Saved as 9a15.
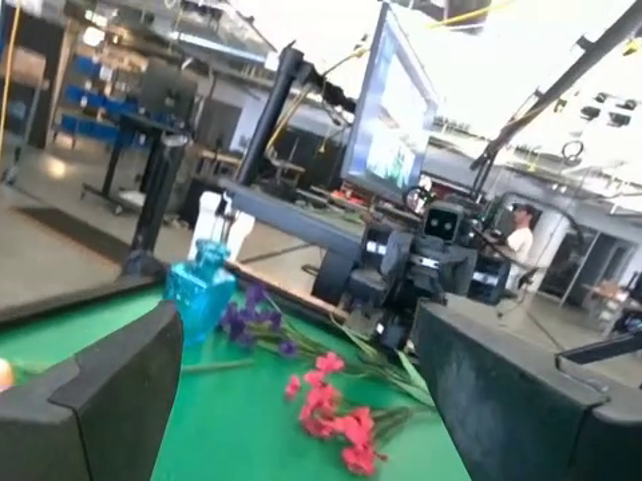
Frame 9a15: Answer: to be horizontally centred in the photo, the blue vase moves right.
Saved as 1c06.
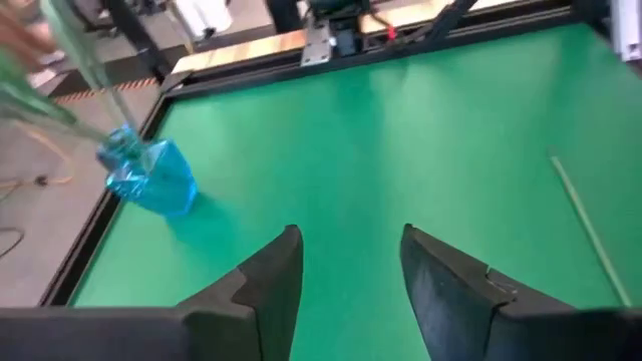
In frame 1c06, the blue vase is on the left.
